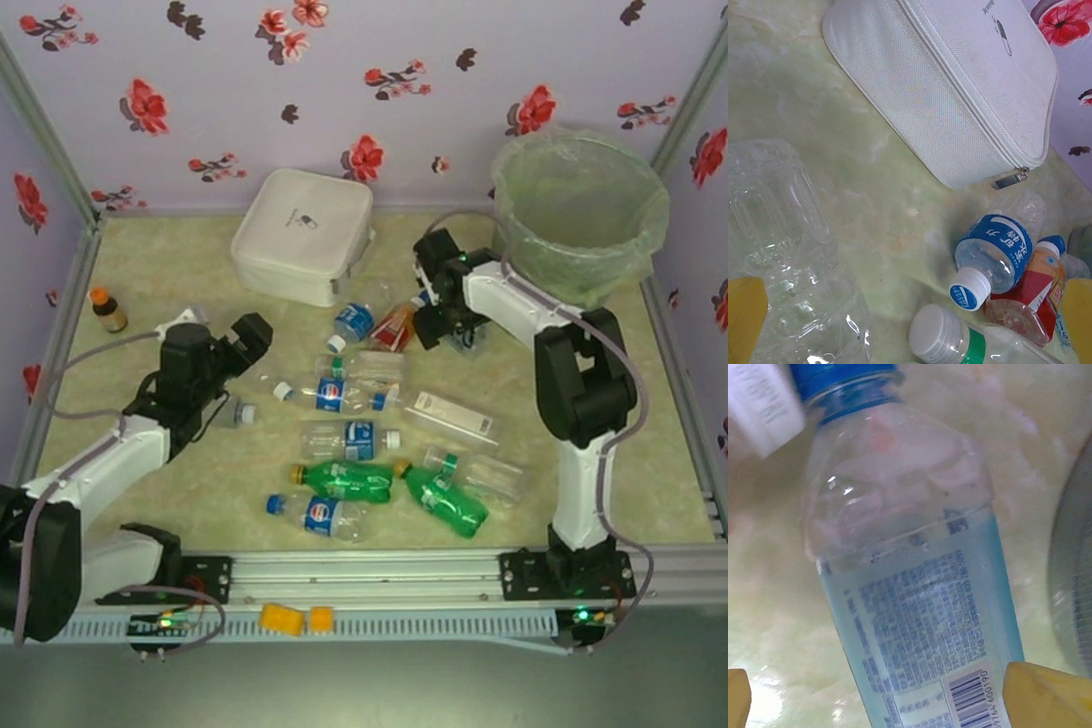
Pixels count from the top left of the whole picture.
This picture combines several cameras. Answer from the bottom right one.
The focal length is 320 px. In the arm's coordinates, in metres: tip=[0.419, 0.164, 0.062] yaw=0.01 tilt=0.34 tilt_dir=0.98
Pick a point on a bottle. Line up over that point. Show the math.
Bottle: at (920, 598)
Going straight down, the gripper lands at: (875, 681)
Gap right in the image ≈ 0.011 m
Gap up in the image ≈ 0.027 m
Image right, in the arm's axes = (cos(yaw), sin(yaw)) = (cos(0.01), sin(0.01)) = (1.000, 0.010)
Image up, in the arm's axes = (-sin(yaw), cos(yaw)) = (-0.010, 1.000)
Move = gap right · image right + gap up · image up = 0.011 · (1.000, 0.010) + 0.027 · (-0.010, 1.000) = (0.011, 0.027) m
Target = tip + move = (0.419, 0.164) + (0.011, 0.027) = (0.430, 0.191) m
Distance to move = √(0.011² + 0.027²) = 0.029 m
Already lined up (within 0.02 m)? 0.029 ≥ 0.02, so no
